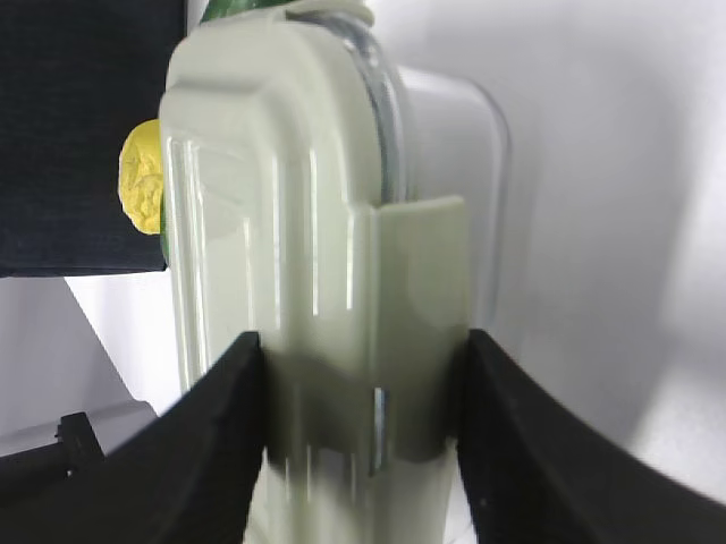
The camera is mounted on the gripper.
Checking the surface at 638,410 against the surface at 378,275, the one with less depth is the surface at 378,275.
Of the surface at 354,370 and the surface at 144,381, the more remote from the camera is the surface at 144,381.
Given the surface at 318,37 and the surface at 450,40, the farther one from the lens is the surface at 450,40.
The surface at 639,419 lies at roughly 11.9 cm from the camera.
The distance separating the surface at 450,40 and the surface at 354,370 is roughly 9.5 cm.
